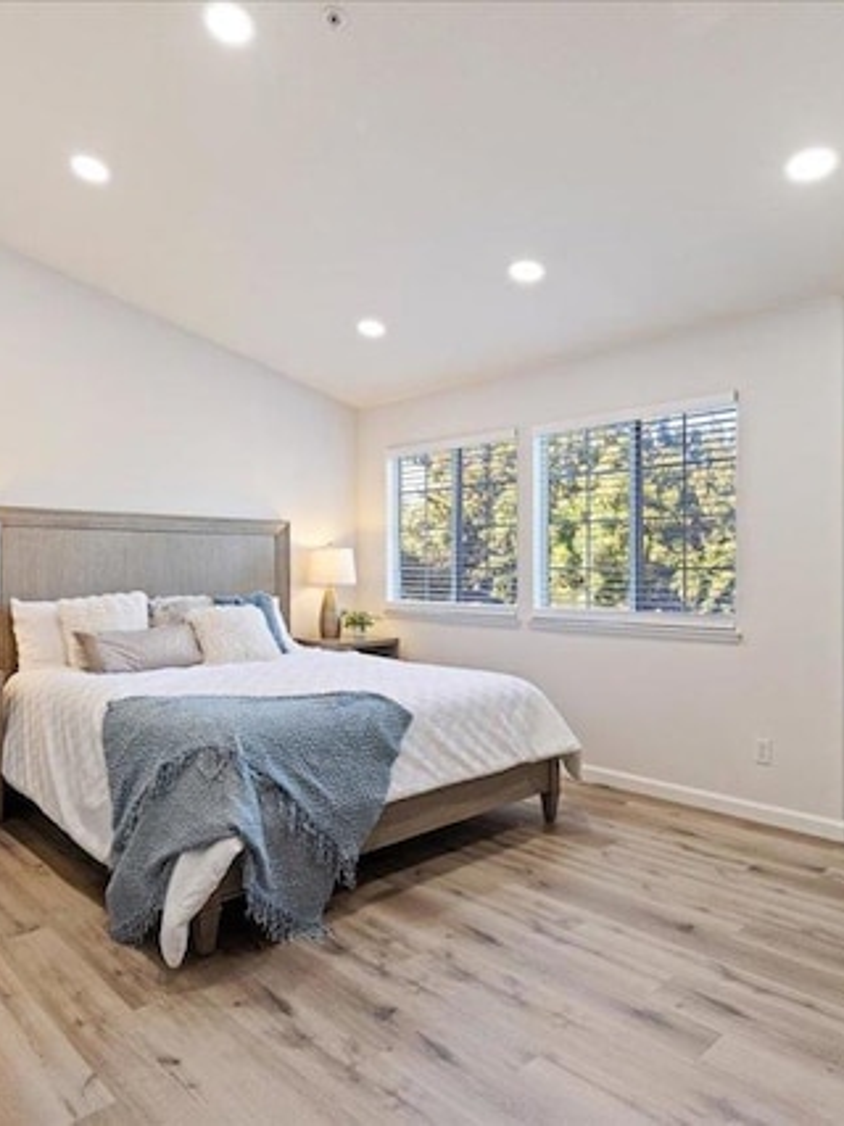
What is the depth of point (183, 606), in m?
4.496
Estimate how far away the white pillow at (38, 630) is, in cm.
404.3
